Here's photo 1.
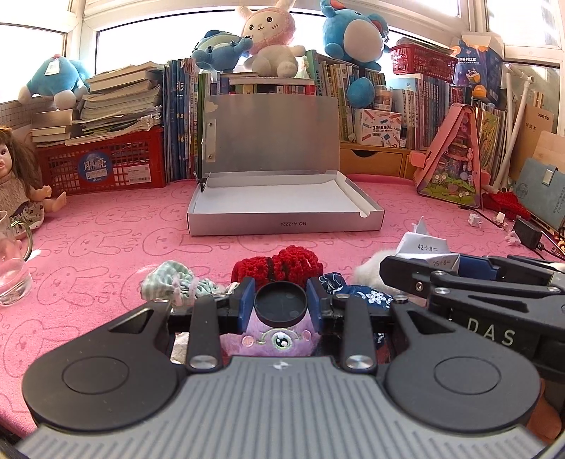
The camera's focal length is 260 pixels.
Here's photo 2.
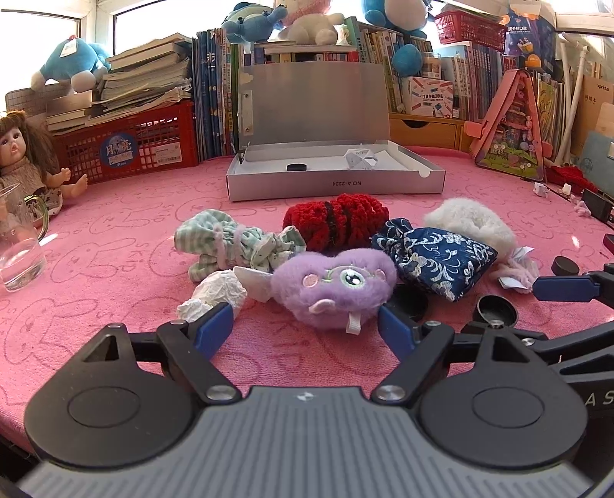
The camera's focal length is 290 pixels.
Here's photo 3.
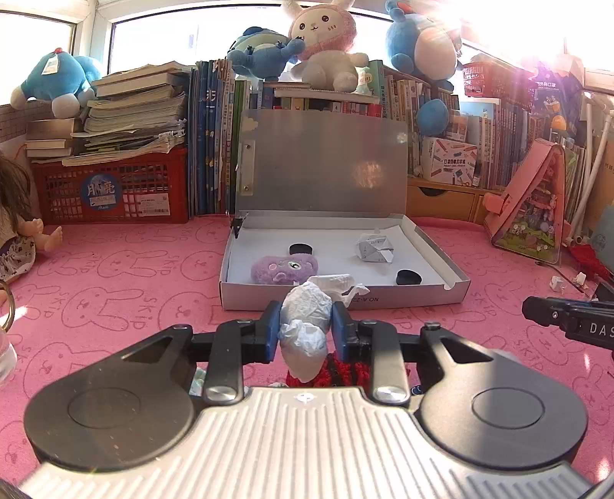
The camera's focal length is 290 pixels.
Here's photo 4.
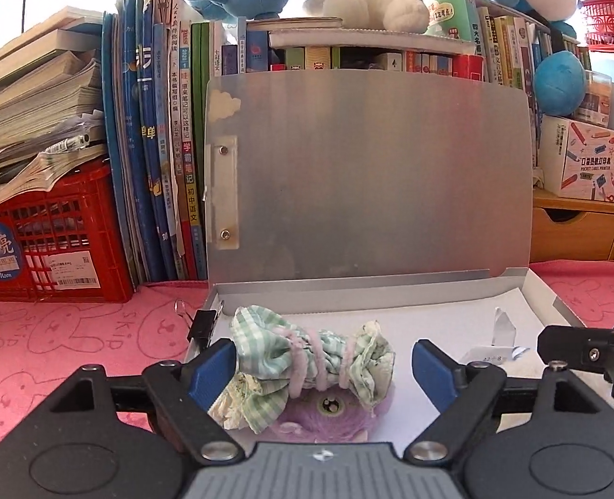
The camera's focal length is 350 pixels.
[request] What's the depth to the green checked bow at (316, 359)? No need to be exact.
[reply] 17 cm.
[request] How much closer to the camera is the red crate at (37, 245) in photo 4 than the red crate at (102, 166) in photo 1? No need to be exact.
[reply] 22 cm.
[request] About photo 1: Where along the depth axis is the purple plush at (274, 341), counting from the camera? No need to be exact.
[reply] 17 cm.
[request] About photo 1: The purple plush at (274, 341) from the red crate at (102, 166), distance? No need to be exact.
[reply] 59 cm.
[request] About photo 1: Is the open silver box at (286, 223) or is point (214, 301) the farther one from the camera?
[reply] The open silver box at (286, 223).
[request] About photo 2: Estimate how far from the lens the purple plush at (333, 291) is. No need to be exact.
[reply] 15 cm.
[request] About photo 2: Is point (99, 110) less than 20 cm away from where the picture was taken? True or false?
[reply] False.
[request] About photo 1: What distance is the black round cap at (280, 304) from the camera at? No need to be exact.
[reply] 15 cm.
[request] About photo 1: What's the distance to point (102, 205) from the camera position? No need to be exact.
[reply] 46 cm.
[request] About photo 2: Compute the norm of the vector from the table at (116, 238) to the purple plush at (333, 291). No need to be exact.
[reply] 27 cm.
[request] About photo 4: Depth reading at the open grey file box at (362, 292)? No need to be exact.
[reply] 30 cm.
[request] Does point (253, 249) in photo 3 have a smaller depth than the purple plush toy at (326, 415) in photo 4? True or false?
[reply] False.
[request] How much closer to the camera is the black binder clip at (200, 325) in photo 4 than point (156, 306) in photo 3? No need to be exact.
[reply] 4 cm.
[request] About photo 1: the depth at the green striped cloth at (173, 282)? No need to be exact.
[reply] 21 cm.
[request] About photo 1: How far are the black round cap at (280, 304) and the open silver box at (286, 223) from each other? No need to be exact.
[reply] 23 cm.
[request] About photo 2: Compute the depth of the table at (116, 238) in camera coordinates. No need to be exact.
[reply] 28 cm.
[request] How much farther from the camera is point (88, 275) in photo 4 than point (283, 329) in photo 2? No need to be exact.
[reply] 15 cm.
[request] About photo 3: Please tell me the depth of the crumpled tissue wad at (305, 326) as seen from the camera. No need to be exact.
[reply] 12 cm.
